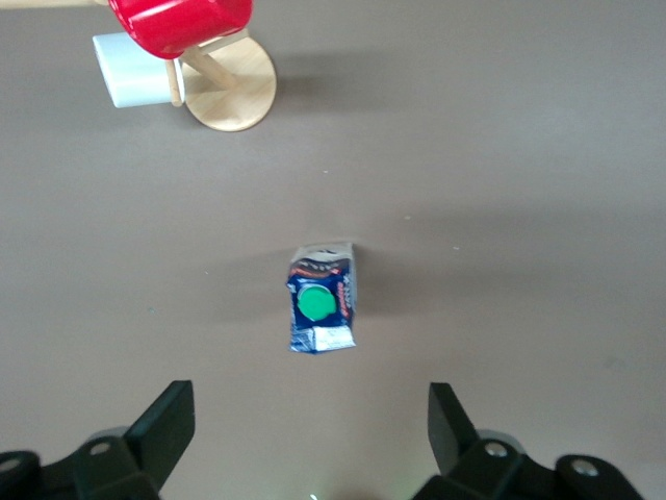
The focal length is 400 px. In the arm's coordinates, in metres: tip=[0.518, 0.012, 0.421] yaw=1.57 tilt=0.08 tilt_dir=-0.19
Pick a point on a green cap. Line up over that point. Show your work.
Green cap: pixel (315, 299)
Going straight down, the gripper lands at: (329, 276)
Gap right in the picture ≈ -0.013 m
Gap up in the picture ≈ -0.018 m
Picture right, in the arm's axes = (cos(yaw), sin(yaw)) = (cos(1.57), sin(1.57)) = (0.001, 1.000)
Picture up, in the arm's axes = (-sin(yaw), cos(yaw)) = (-1.000, 0.001)
Move = gap right * picture right + gap up * picture up = -0.013 * (0.001, 1.000) + (-0.018) * (-1.000, 0.001) = (0.018, -0.013) m
Goal = tip + move = (0.518, 0.012) + (0.018, -0.013) = (0.536, -0.001) m
Distance to move = sqrt(0.018^2 + (-0.013)^2) = 0.022 m
Lined up before the move (within 0.02 m)? 0.022 >= 0.02, so no
